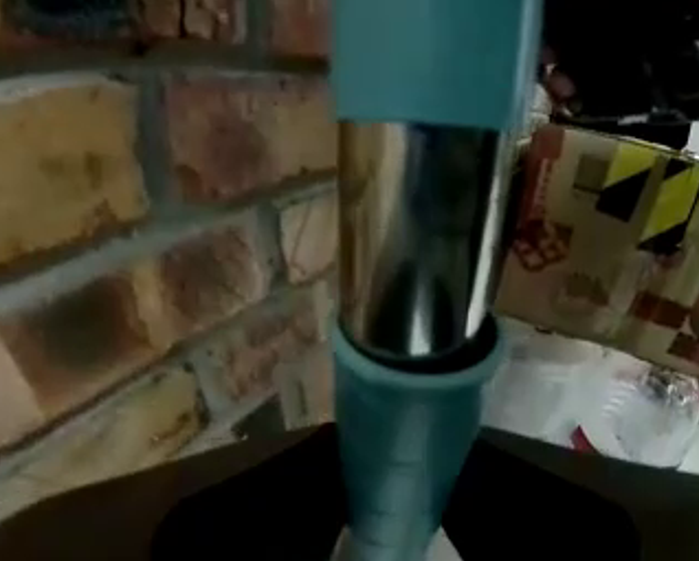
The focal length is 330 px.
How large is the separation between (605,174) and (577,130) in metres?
0.07

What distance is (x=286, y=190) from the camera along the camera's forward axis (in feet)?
0.53

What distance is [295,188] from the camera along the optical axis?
0.17 m

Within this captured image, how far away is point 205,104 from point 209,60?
0.055 ft

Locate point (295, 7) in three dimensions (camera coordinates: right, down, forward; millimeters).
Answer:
(-27, -121, 122)

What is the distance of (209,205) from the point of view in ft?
0.43

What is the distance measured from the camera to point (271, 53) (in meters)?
0.12

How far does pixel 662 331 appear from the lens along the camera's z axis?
360 mm

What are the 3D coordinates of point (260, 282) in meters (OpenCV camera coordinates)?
(-0.045, 0.001, 0.168)

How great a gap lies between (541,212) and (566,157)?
83mm

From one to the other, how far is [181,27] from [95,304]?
3.98 inches

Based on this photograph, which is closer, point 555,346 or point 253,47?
point 253,47

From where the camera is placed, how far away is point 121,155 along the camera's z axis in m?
0.10

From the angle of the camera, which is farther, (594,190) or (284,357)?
(594,190)

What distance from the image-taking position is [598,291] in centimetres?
40.0

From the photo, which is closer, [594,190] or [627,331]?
[594,190]

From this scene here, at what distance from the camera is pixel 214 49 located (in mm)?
106

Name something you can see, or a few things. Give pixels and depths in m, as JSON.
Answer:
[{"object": "patterned carton", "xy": [656, 262], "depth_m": 0.335}]
